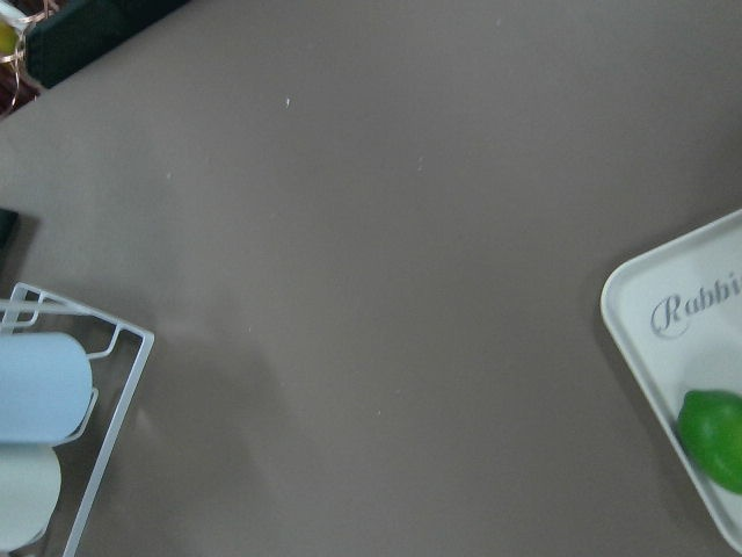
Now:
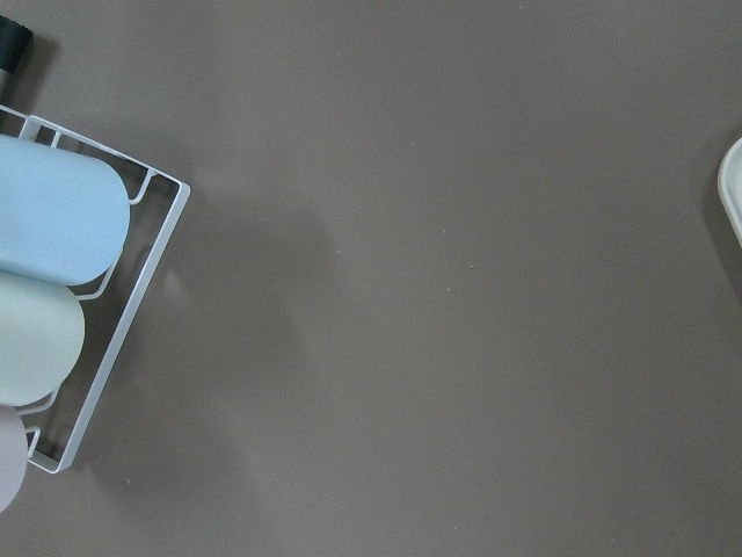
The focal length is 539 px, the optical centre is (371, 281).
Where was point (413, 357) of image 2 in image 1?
[352, 477]
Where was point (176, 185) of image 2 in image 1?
[140, 336]
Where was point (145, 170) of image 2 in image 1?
[114, 325]
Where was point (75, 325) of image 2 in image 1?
[52, 480]
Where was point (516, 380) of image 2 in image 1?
[443, 492]
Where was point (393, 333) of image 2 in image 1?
[333, 455]
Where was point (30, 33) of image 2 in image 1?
[16, 214]
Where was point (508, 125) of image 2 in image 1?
[418, 266]
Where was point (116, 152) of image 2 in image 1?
[89, 311]
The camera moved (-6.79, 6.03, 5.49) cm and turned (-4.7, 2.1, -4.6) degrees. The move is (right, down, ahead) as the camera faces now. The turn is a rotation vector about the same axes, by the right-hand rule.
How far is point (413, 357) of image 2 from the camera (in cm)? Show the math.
In image 1: (352, 477)
Lens distortion: small
Without the rotation = (352, 477) rotated by (4.7, -2.1, 4.6) degrees = (319, 426)
Shift in x = 319 - 413 = -94 px
Pixels from centre = 319 - 371 = -52 px
Depth = (focal length × move right - pixels from centre × move ahead) / shift = (539 × (-6.79) - (-52) × 5.49) / (-94) = (-3659.81 - (-285.48)) / (-94) = -3374.33 / (-94) = 35.9 cm
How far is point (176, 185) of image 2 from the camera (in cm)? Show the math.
In image 1: (140, 336)
Lens distortion: small
Without the rotation = (140, 336) rotated by (4.7, -2.1, 4.6) degrees = (115, 272)
Shift in y = 272 - 185 = 87 px
Pixels from centre = 272 - 281 = -9 px
Depth = (focal length × move down - pixels from centre × move ahead) / shift = (539 × 6.03 - (-9) × 5.49) / 87 = (3250.17 - (-49.41)) / 87 = 3299.58 / 87 = 37.9 cm
